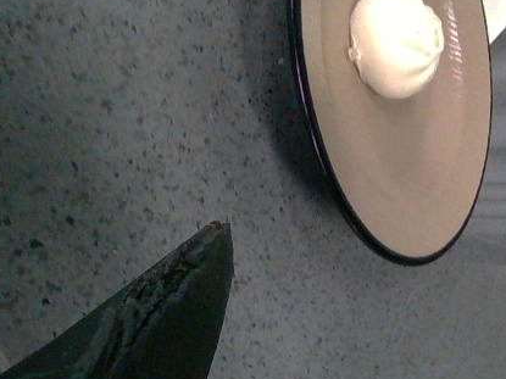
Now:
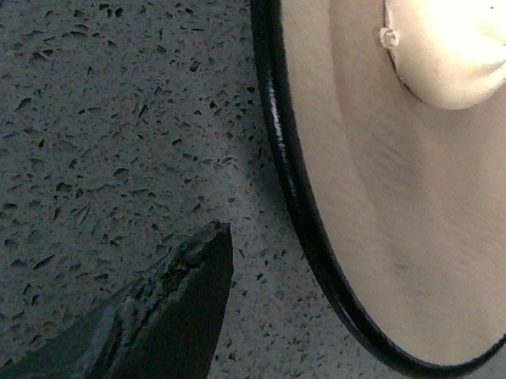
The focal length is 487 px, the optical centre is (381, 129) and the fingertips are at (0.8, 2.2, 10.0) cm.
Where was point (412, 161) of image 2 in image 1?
[374, 134]
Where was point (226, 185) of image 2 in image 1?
[259, 150]
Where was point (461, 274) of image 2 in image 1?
[411, 209]
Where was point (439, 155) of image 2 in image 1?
[392, 130]
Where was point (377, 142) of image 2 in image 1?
[351, 120]
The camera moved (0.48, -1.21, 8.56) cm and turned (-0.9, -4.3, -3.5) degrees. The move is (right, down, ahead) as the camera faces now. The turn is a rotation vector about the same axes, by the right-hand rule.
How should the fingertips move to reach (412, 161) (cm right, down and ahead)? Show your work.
Same point in image 1: (374, 134)
Lens distortion: small
Without the rotation = (374, 134) rotated by (0.9, 4.3, 3.5) degrees = (411, 127)
Shift in y = 127 - 161 = -34 px
Pixels from centre = 127 - 129 = -2 px
Depth = (focal length * move down - pixels from centre * move ahead) / shift = (487 * (-1.21) - (-2) * 8.56) / (-34) = (-589.27 - (-17.12)) / (-34) = -572.15 / (-34) = 16.8 cm
Right of the camera = (x - centre x) * depth / focal length = (412 - 381) * 16.8 / 487 = 1.1 cm
Down from the camera = (y - centre y) * depth / focal length = (161 - 129) * 16.8 / 487 = 1.1 cm
Offset = (right, down, depth) - fingertips = (1.1, 1.1, 16.8) - (0.8, 2.2, 10.0) = (0.3, -1.1, 6.8) cm
Between the fingers? no
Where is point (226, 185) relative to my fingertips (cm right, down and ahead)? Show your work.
Same point in image 1: (259, 150)
Lens distortion: small
Without the rotation = (259, 150) rotated by (0.9, 4.3, 3.5) degrees = (296, 136)
Shift in x = 296 - 226 = 70 px
Pixels from centre = 296 - 381 = -85 px
Depth = (focal length * move right - pixels from centre * move ahead) / shift = (487 * 0.48 - (-85) * 8.56) / 70 = (233.76 - (-727.6)) / 70 = 961.36 / 70 = 13.7 cm
Right of the camera = (x - centre x) * depth / focal length = (226 - 381) * 13.7 / 487 = -4.4 cm
Down from the camera = (y - centre y) * depth / focal length = (185 - 129) * 13.7 / 487 = 1.6 cm
Offset = (right, down, depth) - fingertips = (-4.4, 1.6, 13.7) - (0.8, 2.2, 10.0) = (-5.2, -0.6, 3.7) cm
Between the fingers? no
